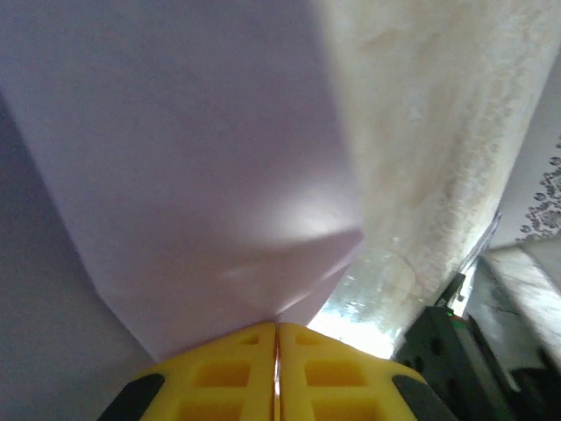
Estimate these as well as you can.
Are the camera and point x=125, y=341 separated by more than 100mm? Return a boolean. false
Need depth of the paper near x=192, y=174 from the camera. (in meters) 0.069
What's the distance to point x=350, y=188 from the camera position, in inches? 4.8
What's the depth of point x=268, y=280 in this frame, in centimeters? 10.1
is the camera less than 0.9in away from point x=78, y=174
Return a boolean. false
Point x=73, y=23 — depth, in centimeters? 4.6
